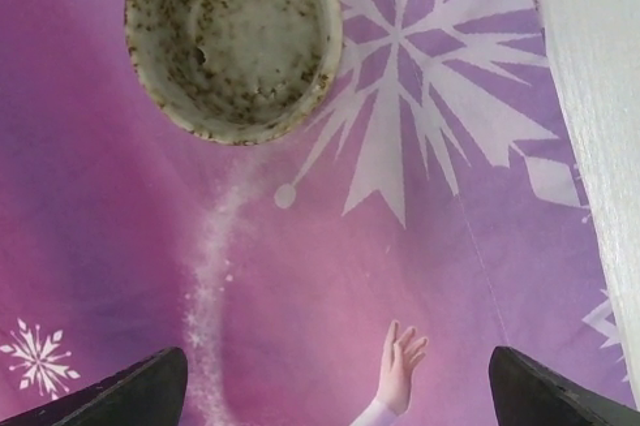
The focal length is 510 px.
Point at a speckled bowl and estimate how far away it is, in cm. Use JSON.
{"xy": [235, 47], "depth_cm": 19.6}
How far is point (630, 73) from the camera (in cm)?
19.0
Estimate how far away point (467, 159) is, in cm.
20.3
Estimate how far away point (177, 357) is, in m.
0.143
